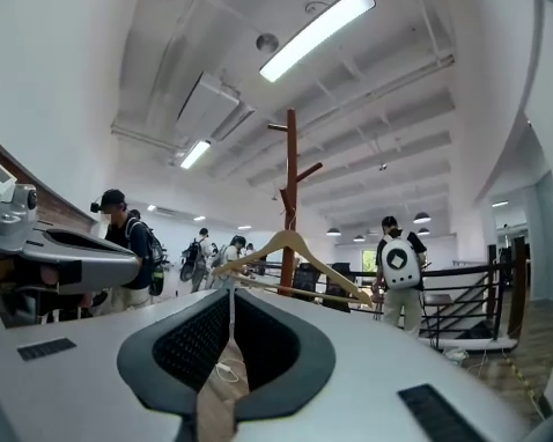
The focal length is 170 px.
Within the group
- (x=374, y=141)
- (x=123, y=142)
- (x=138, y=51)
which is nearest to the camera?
(x=138, y=51)

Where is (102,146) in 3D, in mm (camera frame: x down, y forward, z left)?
(-1029, 1568, 2431)

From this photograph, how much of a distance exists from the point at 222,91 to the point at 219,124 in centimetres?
49.6

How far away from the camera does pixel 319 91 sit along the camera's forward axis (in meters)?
2.189

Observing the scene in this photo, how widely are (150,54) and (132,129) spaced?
5.266 ft

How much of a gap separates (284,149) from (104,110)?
124.26 inches

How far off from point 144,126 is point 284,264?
3337 millimetres

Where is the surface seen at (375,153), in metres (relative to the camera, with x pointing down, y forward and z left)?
(-1.448, 3.646, -2.278)

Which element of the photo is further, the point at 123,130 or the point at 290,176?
the point at 123,130

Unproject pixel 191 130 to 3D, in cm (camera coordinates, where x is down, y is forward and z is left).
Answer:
(-123.2, 197.4, 111.8)

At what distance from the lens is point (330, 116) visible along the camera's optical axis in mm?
2570

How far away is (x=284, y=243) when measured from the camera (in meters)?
0.463

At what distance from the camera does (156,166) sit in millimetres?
3322

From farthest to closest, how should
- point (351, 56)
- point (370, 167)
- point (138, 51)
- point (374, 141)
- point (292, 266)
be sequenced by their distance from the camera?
1. point (370, 167)
2. point (374, 141)
3. point (351, 56)
4. point (138, 51)
5. point (292, 266)

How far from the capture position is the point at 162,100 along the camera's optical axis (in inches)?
71.21

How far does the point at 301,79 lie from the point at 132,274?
271.1 cm

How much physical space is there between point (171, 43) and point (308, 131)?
2474 mm

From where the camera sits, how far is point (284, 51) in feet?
3.692

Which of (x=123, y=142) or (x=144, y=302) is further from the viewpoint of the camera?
(x=123, y=142)

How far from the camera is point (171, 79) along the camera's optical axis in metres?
1.525

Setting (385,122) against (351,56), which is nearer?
(351,56)

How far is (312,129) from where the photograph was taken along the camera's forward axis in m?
2.854

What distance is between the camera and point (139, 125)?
212.6cm
